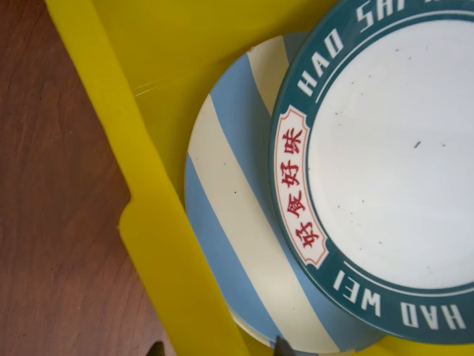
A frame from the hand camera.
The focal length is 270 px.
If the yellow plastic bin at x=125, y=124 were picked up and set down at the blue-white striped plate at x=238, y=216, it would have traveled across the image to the right.
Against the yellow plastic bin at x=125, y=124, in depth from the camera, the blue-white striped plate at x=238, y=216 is farther.
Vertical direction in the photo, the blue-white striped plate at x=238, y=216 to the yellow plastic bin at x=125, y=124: up.
